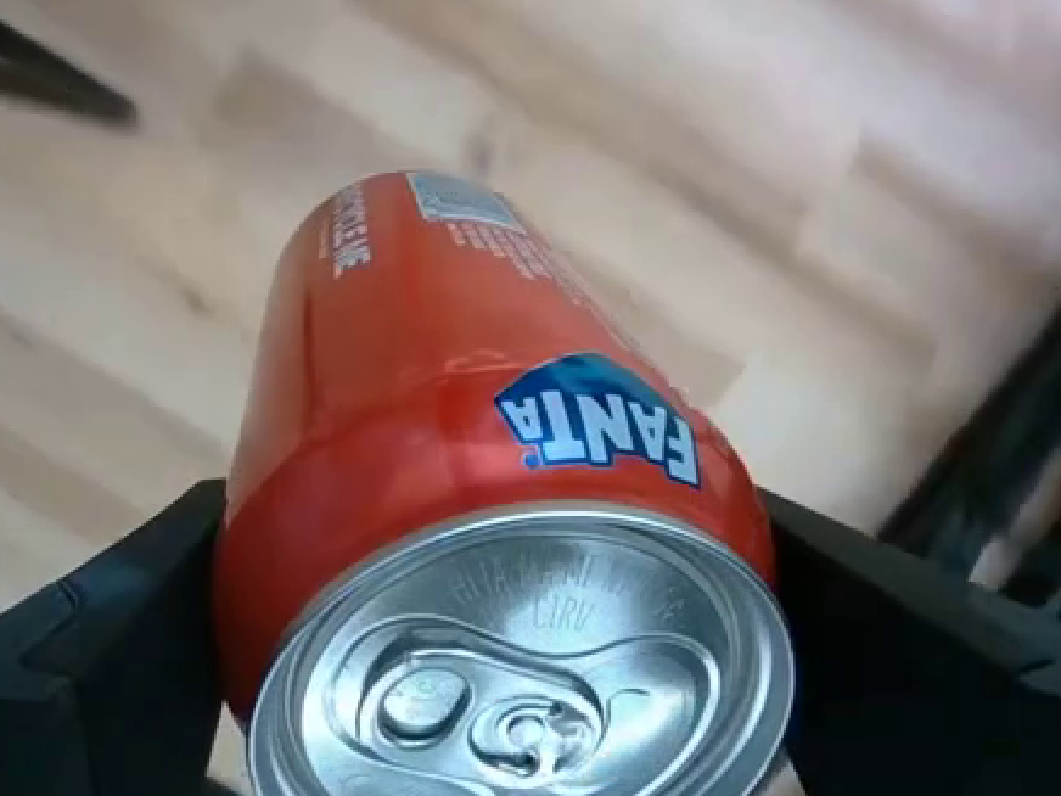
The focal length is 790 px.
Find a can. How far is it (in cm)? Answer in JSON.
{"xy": [509, 653], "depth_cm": 7.7}
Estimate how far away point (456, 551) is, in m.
0.070
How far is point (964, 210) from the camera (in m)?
0.281
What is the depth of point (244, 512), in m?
0.083
